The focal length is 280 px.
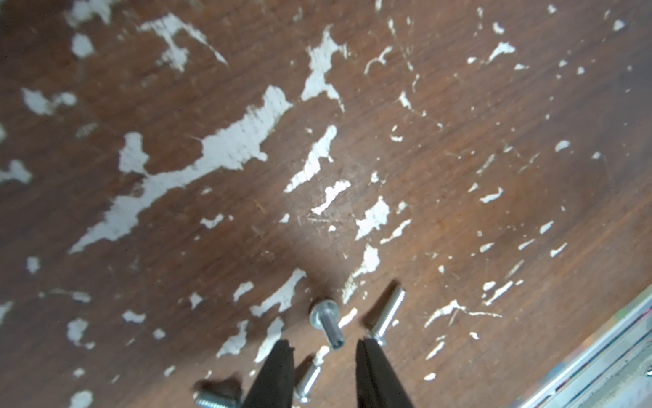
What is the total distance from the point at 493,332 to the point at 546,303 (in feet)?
0.126

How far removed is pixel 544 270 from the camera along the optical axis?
0.497 feet

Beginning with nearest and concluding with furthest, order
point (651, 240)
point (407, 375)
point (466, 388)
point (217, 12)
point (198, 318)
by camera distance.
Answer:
point (217, 12)
point (198, 318)
point (407, 375)
point (466, 388)
point (651, 240)

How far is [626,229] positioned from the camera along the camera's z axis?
0.553ft

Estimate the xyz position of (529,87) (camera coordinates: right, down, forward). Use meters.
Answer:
(0.077, -0.042, 0.107)

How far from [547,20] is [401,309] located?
0.380ft

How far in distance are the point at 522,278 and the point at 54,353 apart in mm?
189

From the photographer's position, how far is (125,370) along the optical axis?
3.50 inches

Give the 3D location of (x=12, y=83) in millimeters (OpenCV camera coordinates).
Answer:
(-67, -24, 58)

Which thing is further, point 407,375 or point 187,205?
point 407,375

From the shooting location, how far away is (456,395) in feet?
0.530

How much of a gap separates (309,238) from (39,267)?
0.237ft

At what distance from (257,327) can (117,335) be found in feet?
0.136

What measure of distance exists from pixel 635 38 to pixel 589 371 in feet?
0.709

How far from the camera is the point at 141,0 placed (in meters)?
0.061

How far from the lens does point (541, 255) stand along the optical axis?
5.77 inches

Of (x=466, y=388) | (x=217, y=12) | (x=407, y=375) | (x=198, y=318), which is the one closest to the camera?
(x=217, y=12)

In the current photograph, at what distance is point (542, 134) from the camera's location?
0.118 m

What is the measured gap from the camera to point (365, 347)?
0.091 m

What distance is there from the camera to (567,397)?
219 mm

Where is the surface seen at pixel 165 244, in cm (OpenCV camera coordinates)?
(-4.6, 1.1, 8.0)

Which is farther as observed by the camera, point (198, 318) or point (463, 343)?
point (463, 343)
